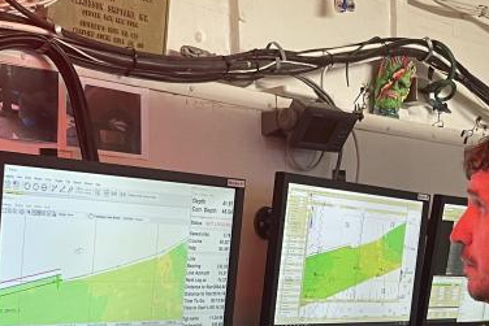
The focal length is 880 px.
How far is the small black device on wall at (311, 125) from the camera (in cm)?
219.5
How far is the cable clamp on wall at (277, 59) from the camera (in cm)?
223.4
